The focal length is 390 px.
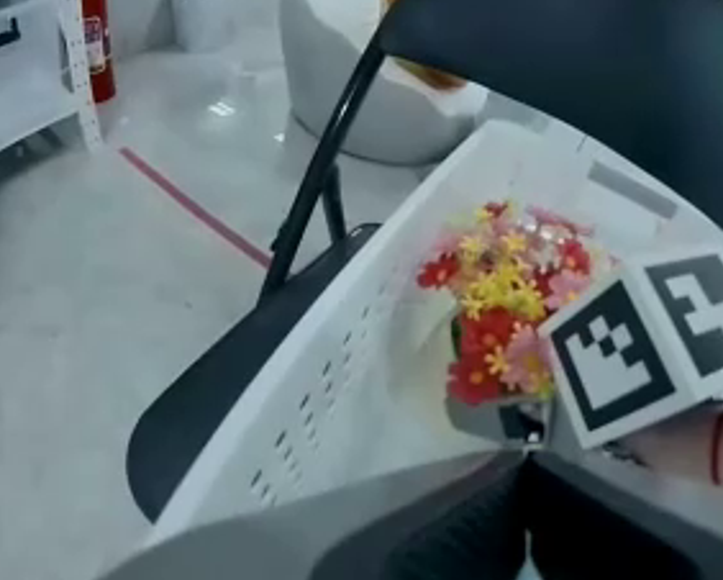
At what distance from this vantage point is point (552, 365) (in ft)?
0.55

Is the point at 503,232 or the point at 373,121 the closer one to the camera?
the point at 503,232

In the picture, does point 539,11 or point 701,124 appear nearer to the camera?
point 701,124

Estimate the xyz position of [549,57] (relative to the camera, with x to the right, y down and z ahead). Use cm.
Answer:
(14.8, -20.4, 27.1)

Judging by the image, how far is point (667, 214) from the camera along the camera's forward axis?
9.13 inches

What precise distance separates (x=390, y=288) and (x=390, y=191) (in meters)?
1.07

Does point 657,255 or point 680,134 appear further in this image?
point 680,134

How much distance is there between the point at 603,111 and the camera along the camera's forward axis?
0.867ft

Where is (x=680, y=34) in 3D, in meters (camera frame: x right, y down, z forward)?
(0.250, -0.224, 0.208)

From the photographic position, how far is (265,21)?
1.99 metres

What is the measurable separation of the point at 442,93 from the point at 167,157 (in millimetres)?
862

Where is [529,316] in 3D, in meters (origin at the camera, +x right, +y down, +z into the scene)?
(0.088, 0.016, 0.194)

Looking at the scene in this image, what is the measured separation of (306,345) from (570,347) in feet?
0.37

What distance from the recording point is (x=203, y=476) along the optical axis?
0.338 ft

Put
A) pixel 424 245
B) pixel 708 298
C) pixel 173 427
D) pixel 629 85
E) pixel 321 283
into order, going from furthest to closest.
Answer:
1. pixel 321 283
2. pixel 173 427
3. pixel 629 85
4. pixel 424 245
5. pixel 708 298

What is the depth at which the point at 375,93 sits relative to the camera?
1.05 meters

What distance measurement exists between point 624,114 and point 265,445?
0.34 m

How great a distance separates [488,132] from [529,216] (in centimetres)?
6.9

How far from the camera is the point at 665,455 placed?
0.14m

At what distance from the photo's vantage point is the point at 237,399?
1.105ft

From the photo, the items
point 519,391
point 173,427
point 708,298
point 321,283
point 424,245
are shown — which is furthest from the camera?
point 321,283

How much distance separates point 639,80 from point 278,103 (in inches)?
56.22

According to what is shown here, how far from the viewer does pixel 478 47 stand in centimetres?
29.6
